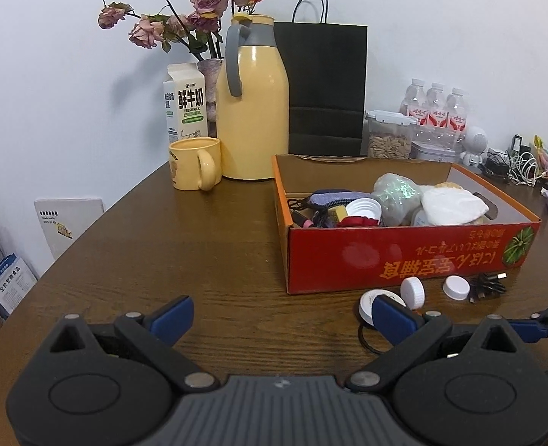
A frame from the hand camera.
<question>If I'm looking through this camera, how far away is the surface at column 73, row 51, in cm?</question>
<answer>61.0 centimeters</answer>
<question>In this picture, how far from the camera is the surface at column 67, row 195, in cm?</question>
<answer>85.8 centimeters</answer>
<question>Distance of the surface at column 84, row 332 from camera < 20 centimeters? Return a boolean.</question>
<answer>True</answer>
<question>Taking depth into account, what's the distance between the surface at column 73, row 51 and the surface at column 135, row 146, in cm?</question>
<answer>42.5 centimeters</answer>
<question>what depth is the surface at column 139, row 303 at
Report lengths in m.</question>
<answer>0.239 meters</answer>
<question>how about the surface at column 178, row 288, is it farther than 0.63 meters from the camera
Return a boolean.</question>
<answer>False</answer>
